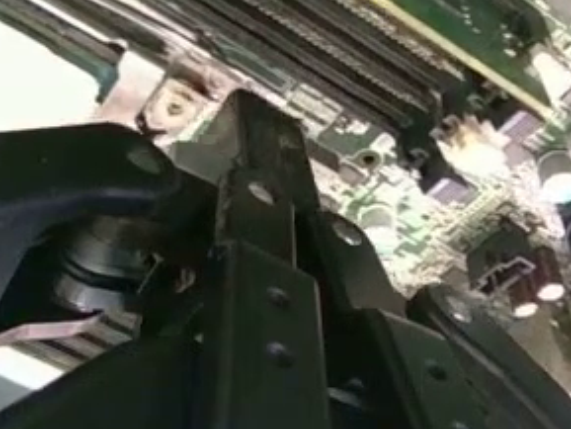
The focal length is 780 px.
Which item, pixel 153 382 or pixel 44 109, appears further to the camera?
pixel 44 109

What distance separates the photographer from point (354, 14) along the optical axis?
6.20 inches

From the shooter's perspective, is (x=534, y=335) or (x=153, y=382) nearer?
(x=153, y=382)

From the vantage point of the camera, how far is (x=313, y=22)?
15.5 cm

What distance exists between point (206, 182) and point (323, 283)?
25 mm

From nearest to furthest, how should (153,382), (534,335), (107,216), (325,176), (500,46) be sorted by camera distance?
(153,382) → (107,216) → (500,46) → (325,176) → (534,335)

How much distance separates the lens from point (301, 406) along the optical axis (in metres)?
0.078

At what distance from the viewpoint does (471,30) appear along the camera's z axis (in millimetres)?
132

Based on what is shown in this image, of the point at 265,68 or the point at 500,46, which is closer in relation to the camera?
the point at 500,46

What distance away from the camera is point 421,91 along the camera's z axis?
0.164 metres

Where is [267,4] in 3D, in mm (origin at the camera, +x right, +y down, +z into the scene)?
(-4, -42, 154)

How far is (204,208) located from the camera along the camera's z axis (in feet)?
0.387

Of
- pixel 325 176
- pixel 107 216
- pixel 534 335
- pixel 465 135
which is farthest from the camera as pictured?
pixel 534 335

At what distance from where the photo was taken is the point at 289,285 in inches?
3.79

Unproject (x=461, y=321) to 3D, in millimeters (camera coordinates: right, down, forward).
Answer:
(26, 16, 119)

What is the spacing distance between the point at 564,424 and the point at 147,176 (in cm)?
6.3

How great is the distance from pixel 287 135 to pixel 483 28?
1.54 inches

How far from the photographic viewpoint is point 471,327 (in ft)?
0.388

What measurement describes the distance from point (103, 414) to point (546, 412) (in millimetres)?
61

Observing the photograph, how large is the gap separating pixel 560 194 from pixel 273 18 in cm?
7.3

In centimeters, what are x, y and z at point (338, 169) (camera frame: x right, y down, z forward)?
(1.2, -1.0, 17.9)

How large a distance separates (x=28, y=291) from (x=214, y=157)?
43 mm

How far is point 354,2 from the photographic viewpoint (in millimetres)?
154
